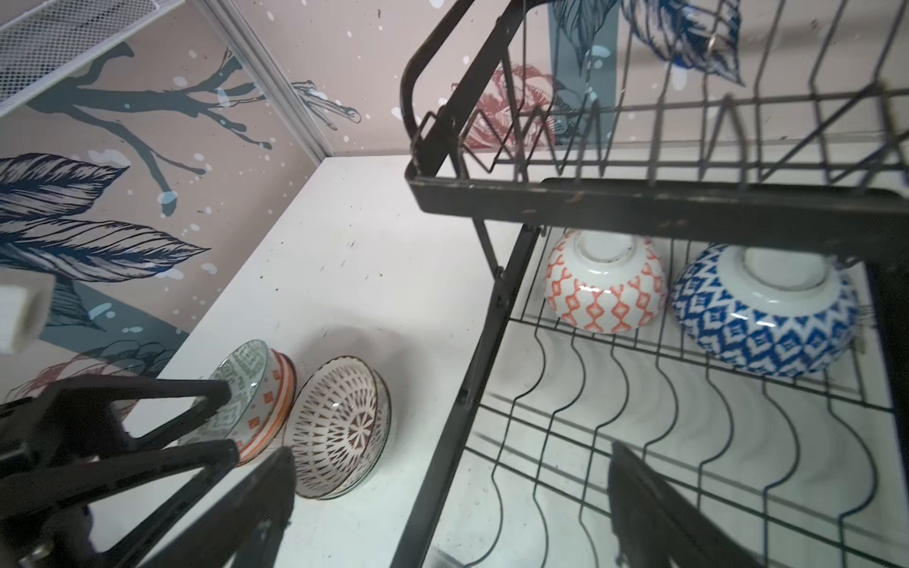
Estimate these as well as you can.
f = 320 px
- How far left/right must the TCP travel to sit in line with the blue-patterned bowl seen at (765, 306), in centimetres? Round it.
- Right by 22 centimetres.
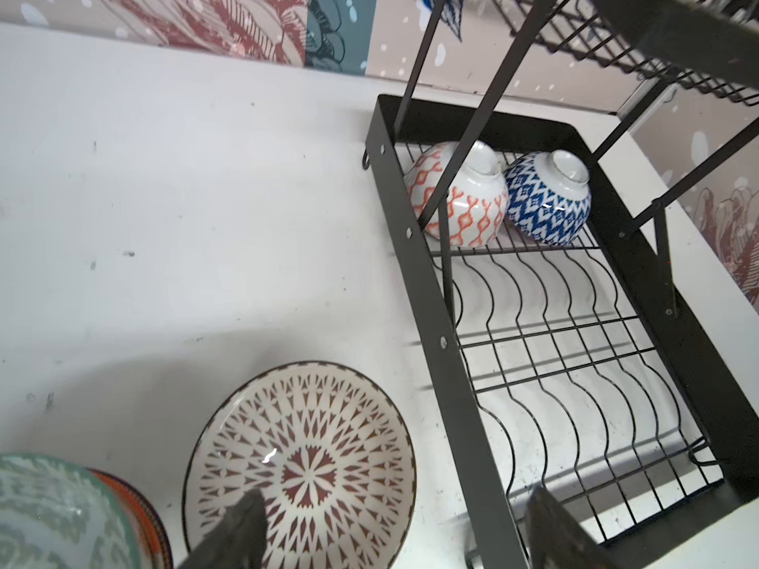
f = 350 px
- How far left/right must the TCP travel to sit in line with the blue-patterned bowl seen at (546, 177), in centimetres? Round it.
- Right by 16 centimetres.
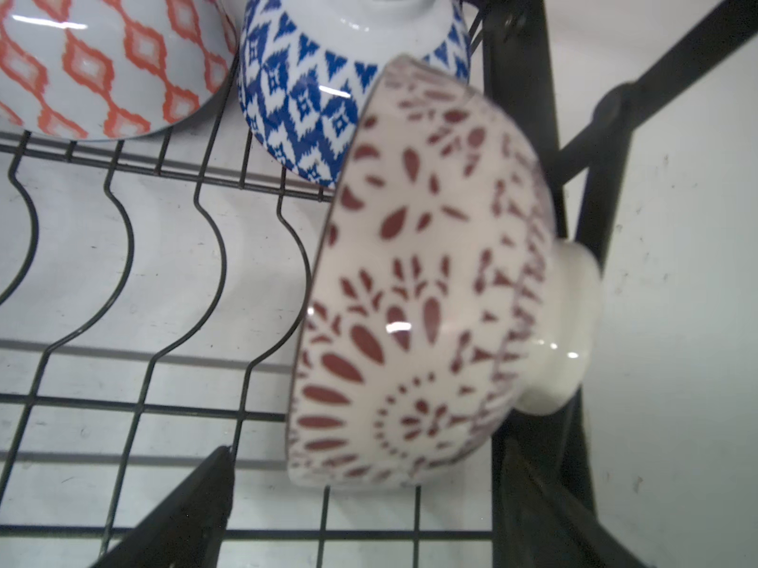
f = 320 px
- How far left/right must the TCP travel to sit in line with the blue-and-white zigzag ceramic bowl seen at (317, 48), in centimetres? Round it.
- Left by 2 centimetres.
